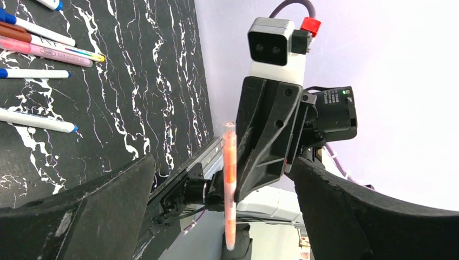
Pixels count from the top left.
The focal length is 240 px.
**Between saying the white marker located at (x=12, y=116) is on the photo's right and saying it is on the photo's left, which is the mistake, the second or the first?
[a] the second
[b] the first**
b

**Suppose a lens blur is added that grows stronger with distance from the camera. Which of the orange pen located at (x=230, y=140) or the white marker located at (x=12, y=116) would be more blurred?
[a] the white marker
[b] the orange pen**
a

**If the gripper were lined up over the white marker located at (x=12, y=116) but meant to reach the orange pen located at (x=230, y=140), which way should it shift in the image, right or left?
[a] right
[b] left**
a

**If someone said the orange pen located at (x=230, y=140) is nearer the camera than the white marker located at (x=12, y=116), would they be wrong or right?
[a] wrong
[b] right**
b

